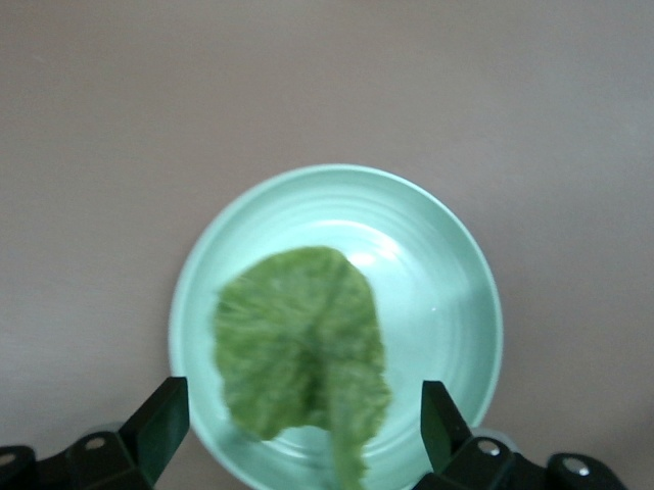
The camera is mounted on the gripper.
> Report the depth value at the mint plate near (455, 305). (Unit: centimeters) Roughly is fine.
27 cm
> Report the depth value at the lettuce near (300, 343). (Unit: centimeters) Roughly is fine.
23 cm
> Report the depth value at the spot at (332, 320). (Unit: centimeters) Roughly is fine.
24 cm
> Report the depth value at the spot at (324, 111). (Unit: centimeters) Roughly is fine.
28 cm
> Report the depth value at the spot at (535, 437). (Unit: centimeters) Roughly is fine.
28 cm
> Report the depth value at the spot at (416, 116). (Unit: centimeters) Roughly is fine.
29 cm
